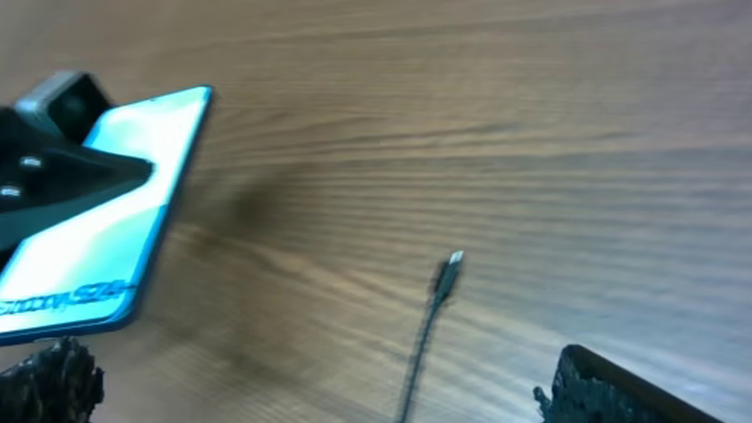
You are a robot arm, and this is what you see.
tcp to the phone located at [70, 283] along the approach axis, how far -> Still 8.2 centimetres.
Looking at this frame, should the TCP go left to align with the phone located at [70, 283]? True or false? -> true
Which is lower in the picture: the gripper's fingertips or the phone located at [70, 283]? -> The gripper's fingertips are lower in the picture.
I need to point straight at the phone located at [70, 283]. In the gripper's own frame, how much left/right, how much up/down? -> The gripper should go 10.4 centimetres left and 3.8 centimetres down.
